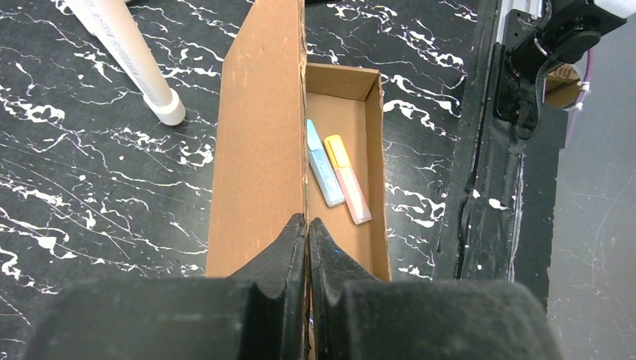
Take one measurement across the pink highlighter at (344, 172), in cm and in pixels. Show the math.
Actual size ≈ 11.7 cm
Opposite edges: (330, 135), (363, 222)
Apparent size = √((363 − 330)² + (222 − 135)²) = 93 px
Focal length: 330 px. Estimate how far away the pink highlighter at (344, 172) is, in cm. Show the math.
Distance from the camera = focal length × actual size / apparent size = 330 × 11.7 / 93 = 41.5 cm
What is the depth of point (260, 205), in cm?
18.9
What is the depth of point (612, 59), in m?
0.53
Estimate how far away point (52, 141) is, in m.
0.39
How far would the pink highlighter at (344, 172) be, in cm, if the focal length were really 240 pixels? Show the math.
Distance from the camera = focal length × actual size / apparent size = 240 × 11.7 / 93 = 30.2 cm
